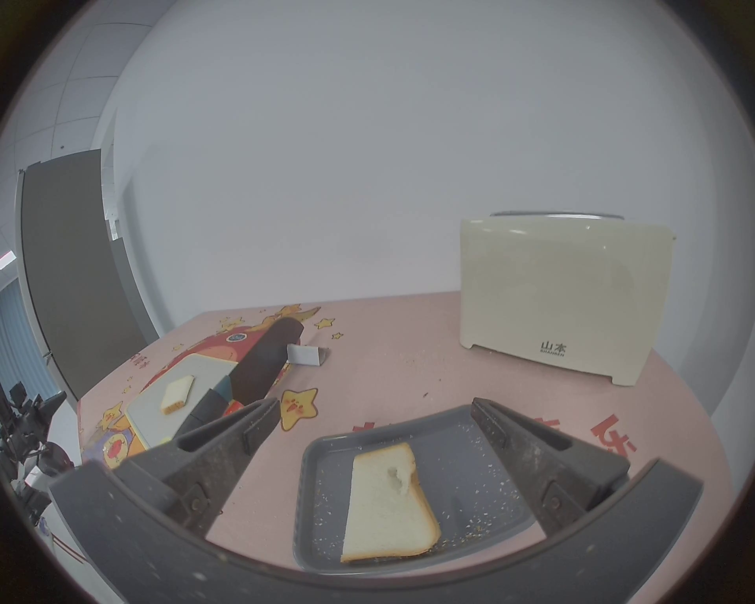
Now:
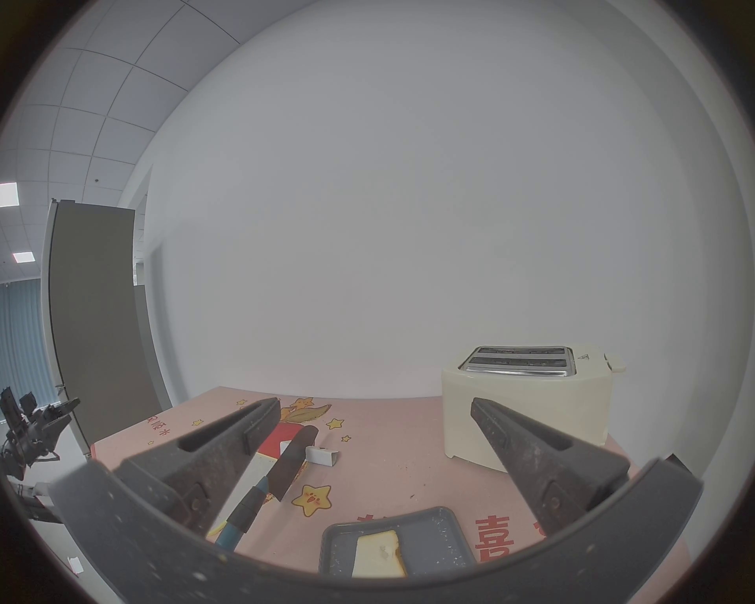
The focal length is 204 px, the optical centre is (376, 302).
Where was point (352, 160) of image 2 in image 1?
[344, 119]
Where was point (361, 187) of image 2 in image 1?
[354, 145]
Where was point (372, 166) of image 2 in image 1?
[366, 124]
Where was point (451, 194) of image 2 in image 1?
[450, 150]
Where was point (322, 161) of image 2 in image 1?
[313, 121]
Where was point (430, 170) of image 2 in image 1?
[427, 127]
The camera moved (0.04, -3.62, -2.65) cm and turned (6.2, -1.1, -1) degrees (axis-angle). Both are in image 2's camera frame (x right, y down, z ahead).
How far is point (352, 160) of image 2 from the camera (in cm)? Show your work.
In image 1: (344, 119)
Lens distortion: too large to triangulate
Depth ~ 48.1 cm
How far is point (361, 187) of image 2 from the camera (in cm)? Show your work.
In image 1: (354, 145)
Lens distortion: too large to triangulate
Depth ~ 48.4 cm
